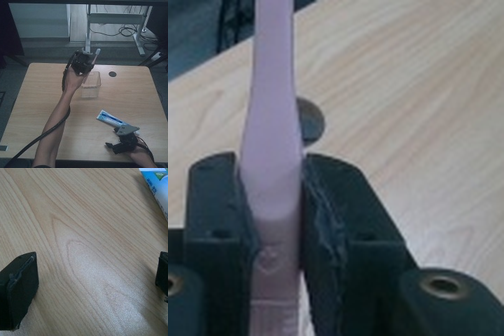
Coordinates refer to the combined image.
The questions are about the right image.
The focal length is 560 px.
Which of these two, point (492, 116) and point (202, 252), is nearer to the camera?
point (202, 252)

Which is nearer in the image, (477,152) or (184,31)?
(477,152)

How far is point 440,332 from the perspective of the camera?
0.069m

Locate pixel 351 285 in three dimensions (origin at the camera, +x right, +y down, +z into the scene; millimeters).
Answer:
(2, 17, 81)

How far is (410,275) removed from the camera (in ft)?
0.266

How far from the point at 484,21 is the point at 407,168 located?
167 millimetres

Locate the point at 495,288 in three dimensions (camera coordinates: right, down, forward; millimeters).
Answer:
(87, 68, 326)

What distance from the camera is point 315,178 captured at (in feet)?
0.320

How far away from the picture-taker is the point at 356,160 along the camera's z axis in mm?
371

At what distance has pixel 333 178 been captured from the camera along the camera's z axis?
0.321 feet

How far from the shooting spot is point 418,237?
341 mm

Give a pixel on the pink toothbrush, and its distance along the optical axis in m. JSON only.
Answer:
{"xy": [274, 147], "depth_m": 0.094}

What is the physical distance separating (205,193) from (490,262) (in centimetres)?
27.4

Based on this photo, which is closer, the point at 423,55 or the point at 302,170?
the point at 302,170

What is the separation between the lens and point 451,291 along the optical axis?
80 mm

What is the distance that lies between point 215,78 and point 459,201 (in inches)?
7.44

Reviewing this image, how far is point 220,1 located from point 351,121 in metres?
1.146

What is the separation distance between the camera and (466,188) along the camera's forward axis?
36.8 cm
